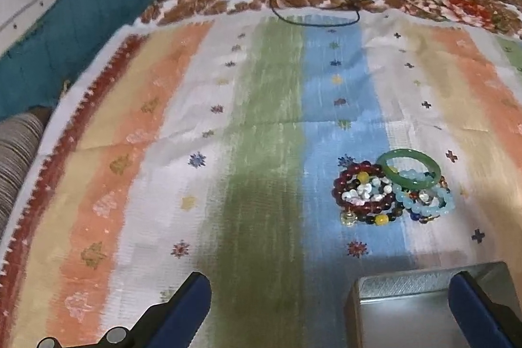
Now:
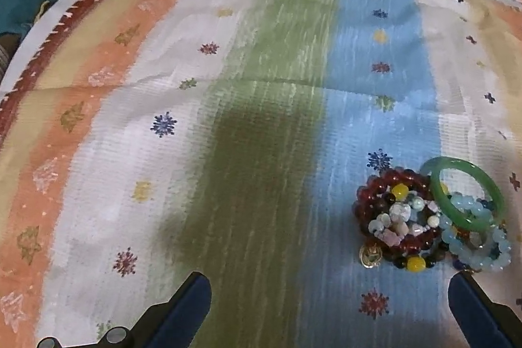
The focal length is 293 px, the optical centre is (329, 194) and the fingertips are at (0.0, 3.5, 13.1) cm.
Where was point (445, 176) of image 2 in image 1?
[394, 162]
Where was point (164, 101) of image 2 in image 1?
[194, 146]
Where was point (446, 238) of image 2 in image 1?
[399, 198]
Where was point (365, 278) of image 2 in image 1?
[348, 234]
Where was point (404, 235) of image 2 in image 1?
[368, 200]
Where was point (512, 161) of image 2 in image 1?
[448, 143]
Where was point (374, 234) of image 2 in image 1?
[346, 200]
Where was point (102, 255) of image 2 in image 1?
[161, 249]
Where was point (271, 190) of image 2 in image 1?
[276, 190]
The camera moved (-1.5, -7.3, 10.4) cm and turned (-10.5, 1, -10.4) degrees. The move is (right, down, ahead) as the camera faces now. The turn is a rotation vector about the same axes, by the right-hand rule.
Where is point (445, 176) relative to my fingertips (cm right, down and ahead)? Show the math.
Same point in image 1: (394, 162)
Lens distortion: small
Corrected for the turn = (394, 162) rotated by (10.5, -1, 10.4) degrees = (401, 119)
Shift in y = 119 - 176 = -57 px
Pixels from centre = 119 - 194 = -75 px
Depth = (focal length * move down - pixels from centre * move ahead) / shift = (293 * (-7.3) - (-75) * 10.4) / (-57) = (-2138.9 - (-780)) / (-57) = -1358.9 / (-57) = 23.8 cm
Right of the camera ≈ 9.9 cm
Down from the camera ≈ -1.6 cm
From the fingertips = (right, down, depth) - fingertips = (9.9, -1.6, 23.8) - (0.0, 3.5, 13.1) = (9.9, -5.1, 10.7) cm
Between the fingers? no
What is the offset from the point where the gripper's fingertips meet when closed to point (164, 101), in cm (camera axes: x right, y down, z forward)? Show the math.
Same point in image 1: (194, 146)
Lens distortion: too large to triangulate
Depth ≈ 22.6 cm
Right of the camera ≈ -15.0 cm
Down from the camera ≈ -8.5 cm
From the fingertips = (right, down, depth) - fingertips = (-15.0, -8.5, 22.6) - (0.0, 3.5, 13.1) = (-15.0, -12.0, 9.5) cm
Between the fingers? no
